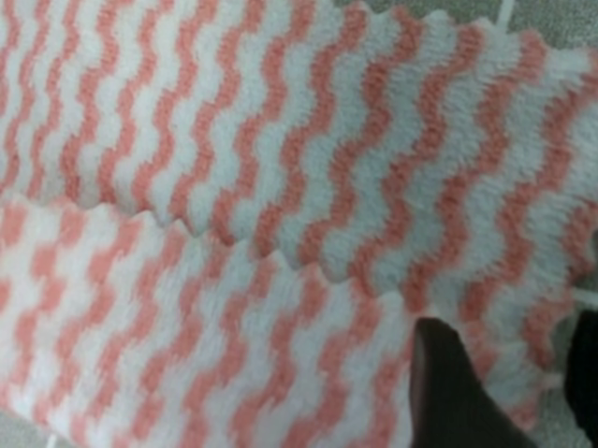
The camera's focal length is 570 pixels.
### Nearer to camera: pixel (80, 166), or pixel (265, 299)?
pixel (265, 299)

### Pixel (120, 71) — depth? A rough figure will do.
175 mm

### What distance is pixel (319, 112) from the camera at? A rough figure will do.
147 mm

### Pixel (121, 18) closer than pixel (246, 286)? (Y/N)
N

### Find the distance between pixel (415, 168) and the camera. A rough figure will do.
137 mm

